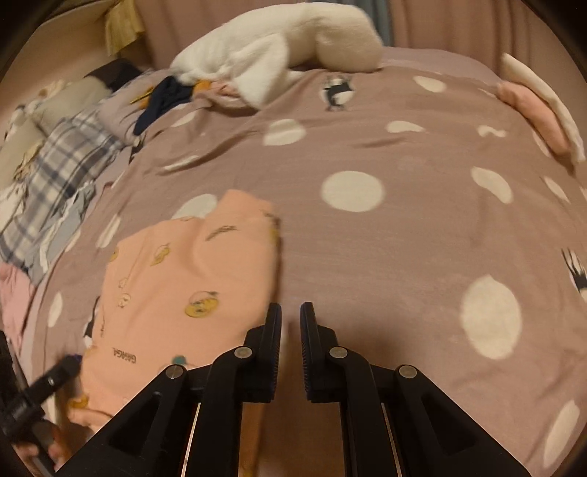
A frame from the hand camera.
Question: How far is the garment at (176, 278) to the spot at (378, 205)? No need to be exact.
Answer: 19 centimetres.

Question: Which has more distance from the camera: the spot at (378, 205) or the garment at (176, 278)?
Answer: The spot at (378, 205).

Question: The spot at (284, 240) — depth? No need to be exact.
Answer: 20 centimetres.

Question: What depth would a depth sensor at the camera report for the spot at (320, 241)? No need to be exact.
Answer: 19 centimetres.

